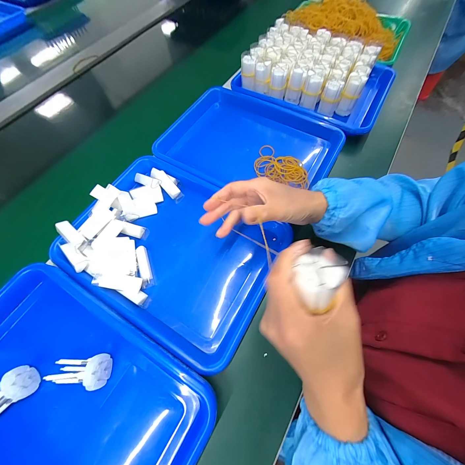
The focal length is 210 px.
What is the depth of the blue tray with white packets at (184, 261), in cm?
34.4
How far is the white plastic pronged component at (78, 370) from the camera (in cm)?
25.3
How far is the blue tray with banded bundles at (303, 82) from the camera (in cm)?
49.0
